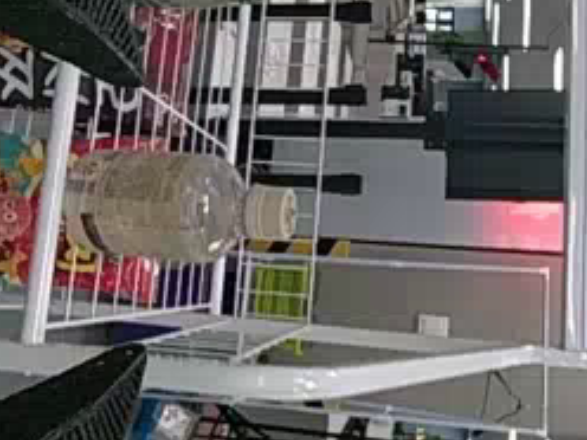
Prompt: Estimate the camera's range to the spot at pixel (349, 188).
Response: 5.7ft

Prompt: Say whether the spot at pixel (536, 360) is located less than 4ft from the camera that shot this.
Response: yes

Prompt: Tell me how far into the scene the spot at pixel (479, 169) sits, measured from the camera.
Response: 4.7ft

